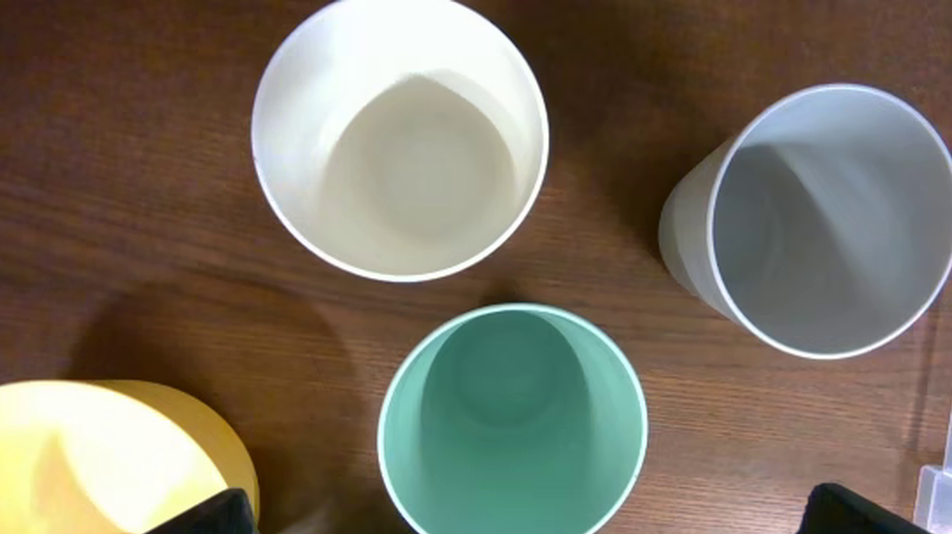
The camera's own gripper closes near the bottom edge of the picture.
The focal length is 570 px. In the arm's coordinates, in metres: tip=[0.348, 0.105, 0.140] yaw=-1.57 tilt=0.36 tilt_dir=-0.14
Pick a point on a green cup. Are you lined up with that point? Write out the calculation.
Green cup: at (512, 421)
Going straight down, the gripper lands at: (515, 362)
Gap right in the picture ≈ -0.001 m
Gap up in the picture ≈ -0.026 m
Picture right, in the arm's axes = (cos(yaw), sin(yaw)) = (cos(-1.57), sin(-1.57)) = (0.001, -1.000)
Picture up, in the arm's axes = (-sin(yaw), cos(yaw)) = (1.000, 0.001)
Move = gap right · picture right + gap up · picture up = -0.001 · (0.001, -1.000) + (-0.026) · (1.000, 0.001) = (-0.026, 0.001) m
Goal = tip + move = (0.348, 0.105) + (-0.026, 0.001) = (0.322, 0.106) m
Length of the move = √((-0.026)² + 0.001²) = 0.026 m
Lined up (within 0.02 m)? 0.026 ≥ 0.02, so no
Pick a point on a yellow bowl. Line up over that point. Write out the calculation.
Yellow bowl: at (104, 454)
Going straight down, the gripper lands at: (515, 362)
Gap right in the picture ≈ -0.173 m
Gap up in the picture ≈ -0.039 m
Picture right, in the arm's axes = (cos(yaw), sin(yaw)) = (cos(-1.57), sin(-1.57)) = (0.001, -1.000)
Picture up, in the arm's axes = (-sin(yaw), cos(yaw)) = (1.000, 0.001)
Move = gap right · picture right + gap up · picture up = -0.173 · (0.001, -1.000) + (-0.039) · (1.000, 0.001) = (-0.039, 0.173) m
Goal = tip + move = (0.348, 0.105) + (-0.039, 0.173) = (0.309, 0.278) m
Length of the move = √((-0.039)² + 0.173²) = 0.177 m
Lined up before moving (within 0.02 m)? 0.177 ≥ 0.02, so no
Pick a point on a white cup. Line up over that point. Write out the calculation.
White cup: at (400, 137)
Going straight down, the gripper lands at: (515, 362)
Gap right in the picture ≈ -0.046 m
Gap up in the picture ≈ 0.092 m
Picture right, in the arm's axes = (cos(yaw), sin(yaw)) = (cos(-1.57), sin(-1.57)) = (0.001, -1.000)
Picture up, in the arm's axes = (-sin(yaw), cos(yaw)) = (1.000, 0.001)
Move = gap right · picture right + gap up · picture up = -0.046 · (0.001, -1.000) + 0.092 · (1.000, 0.001) = (0.092, 0.046) m
Goal = tip + move = (0.348, 0.105) + (0.092, 0.046) = (0.440, 0.151) m
Length of the move = √(0.092² + 0.046²) = 0.103 m
Lined up before moving (within 0.02 m)? 0.103 ≥ 0.02, so no
